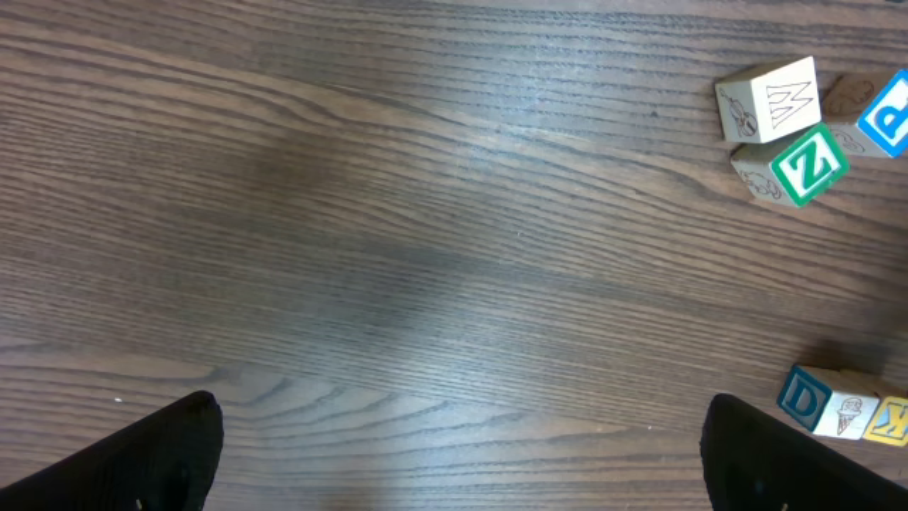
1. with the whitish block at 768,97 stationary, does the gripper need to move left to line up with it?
No.
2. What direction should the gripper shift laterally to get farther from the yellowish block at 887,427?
Left.
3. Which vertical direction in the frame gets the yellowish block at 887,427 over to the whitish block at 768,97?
Up.
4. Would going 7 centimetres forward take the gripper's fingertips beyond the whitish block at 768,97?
No.
